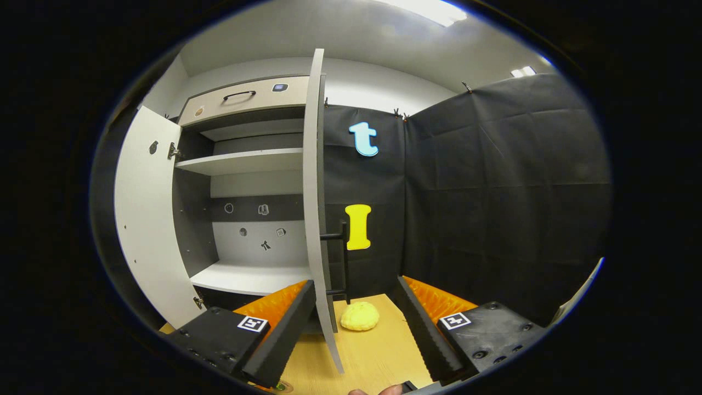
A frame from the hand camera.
Q1. How far off is pixel (473, 308) from whoever took this picture?
A1. Pixel (473, 308) sits about 6.5 centimeters away.

Q2. Compute the depth of pixel (241, 265) in camera coordinates.
A2. Roughly 60.0 centimeters.

Q3. Tell me how far into the scene pixel (371, 244) sits, measured from the camera.
A3. I'd say 109.1 centimeters.

Q4. Looking at this photo, is pixel (411, 319) or pixel (408, 282) farther from where the picture was taken?
A4. Pixel (408, 282) is deeper.

Q5. How far is it from pixel (408, 282) over to pixel (239, 161)?
A5. About 54.9 centimeters.

Q6. For this image, determine the depth of pixel (460, 271).
A6. Its depth is about 73.1 centimeters.

